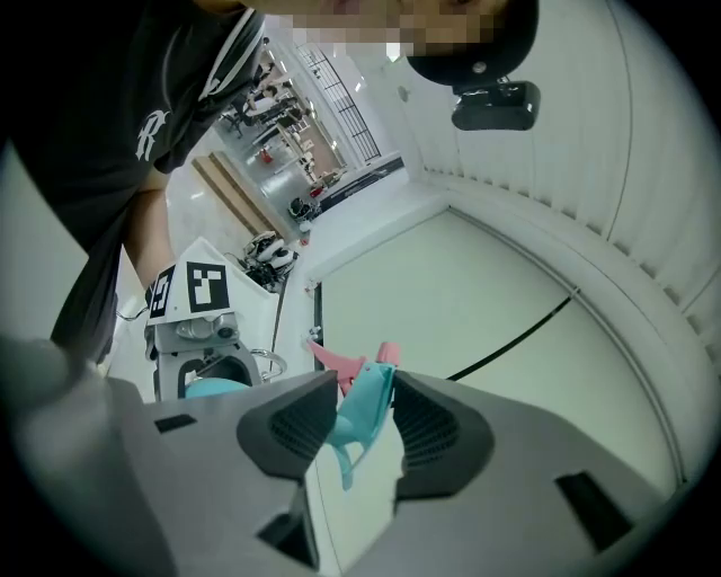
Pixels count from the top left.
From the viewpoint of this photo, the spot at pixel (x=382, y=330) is 1.4 meters away.
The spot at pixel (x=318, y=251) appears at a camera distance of 2.7 meters.
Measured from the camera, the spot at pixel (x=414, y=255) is 1.8 meters away.
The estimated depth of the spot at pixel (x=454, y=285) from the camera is 1.3 meters.
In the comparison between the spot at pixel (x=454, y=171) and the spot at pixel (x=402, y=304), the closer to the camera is the spot at pixel (x=402, y=304).
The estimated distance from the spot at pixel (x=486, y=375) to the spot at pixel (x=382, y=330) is 0.8 meters.
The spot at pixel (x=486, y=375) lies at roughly 0.8 meters from the camera.
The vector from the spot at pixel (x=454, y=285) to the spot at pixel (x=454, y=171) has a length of 1.8 meters.
